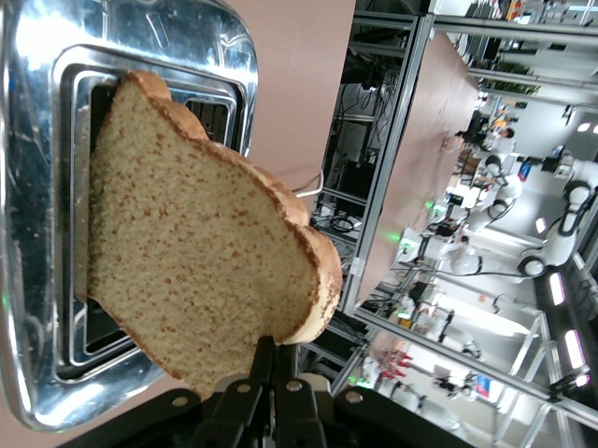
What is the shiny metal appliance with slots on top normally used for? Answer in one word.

Toasting

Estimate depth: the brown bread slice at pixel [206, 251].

0.160 m

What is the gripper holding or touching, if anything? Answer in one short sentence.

The gripper is holding a slice of bread by its edge.

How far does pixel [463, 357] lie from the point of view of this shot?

1.411 m

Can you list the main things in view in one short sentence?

In view are a slice of bread, a shiny metal toaster, a black gripper, a tabletop, metal framing, and white robot arms in the background.

